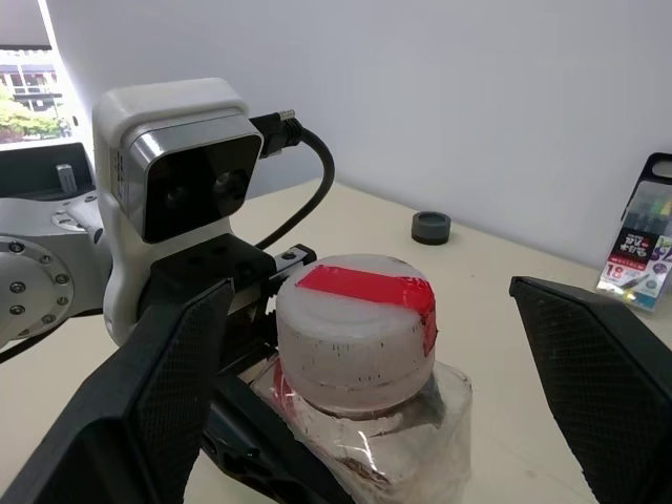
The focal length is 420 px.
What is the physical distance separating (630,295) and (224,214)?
54.0cm

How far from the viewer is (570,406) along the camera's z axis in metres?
0.079

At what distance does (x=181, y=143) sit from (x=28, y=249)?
0.401ft

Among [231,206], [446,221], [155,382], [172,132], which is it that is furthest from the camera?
[446,221]

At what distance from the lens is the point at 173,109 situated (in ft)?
0.394

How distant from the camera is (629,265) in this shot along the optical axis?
0.502m

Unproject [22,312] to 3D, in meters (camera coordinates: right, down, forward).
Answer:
(-0.144, 0.028, 0.190)

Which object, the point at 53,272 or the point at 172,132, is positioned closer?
the point at 172,132

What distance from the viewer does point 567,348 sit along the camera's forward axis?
8.0cm

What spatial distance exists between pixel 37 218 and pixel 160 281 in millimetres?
95

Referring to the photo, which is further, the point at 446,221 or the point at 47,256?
the point at 446,221

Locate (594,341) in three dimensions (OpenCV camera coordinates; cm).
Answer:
(4.7, 1.6, 7.2)

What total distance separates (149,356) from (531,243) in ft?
2.246

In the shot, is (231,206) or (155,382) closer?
(155,382)

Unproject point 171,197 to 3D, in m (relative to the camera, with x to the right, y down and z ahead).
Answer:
(-0.049, -0.017, 0.128)

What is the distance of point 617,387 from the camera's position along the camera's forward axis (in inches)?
2.61

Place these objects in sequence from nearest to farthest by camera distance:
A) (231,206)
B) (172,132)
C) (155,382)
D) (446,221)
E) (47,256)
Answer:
(155,382), (172,132), (231,206), (47,256), (446,221)

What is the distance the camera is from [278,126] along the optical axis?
15.6 cm

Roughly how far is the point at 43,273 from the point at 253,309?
10.4cm

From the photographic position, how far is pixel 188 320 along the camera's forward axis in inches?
3.00

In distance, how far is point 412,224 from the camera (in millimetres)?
676

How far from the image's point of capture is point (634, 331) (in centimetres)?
7.0

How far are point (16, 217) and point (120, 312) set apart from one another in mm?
86
